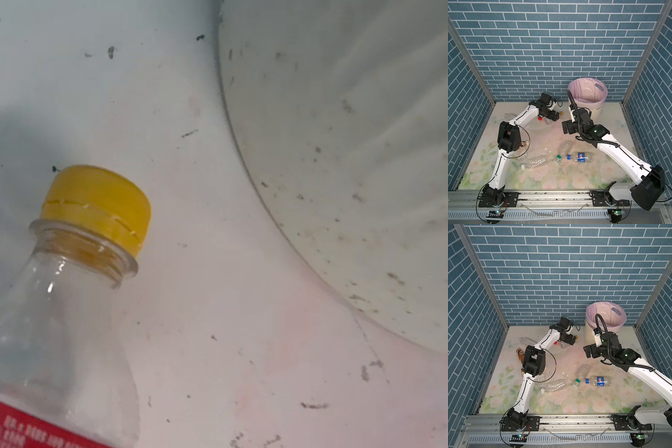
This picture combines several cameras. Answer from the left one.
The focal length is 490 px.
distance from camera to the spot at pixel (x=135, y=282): 17.2 cm
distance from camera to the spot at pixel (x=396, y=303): 18.4 cm
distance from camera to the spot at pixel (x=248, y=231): 19.5 cm
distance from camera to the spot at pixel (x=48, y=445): 9.6 cm
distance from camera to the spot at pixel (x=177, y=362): 17.2 cm
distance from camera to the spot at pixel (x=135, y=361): 16.6 cm
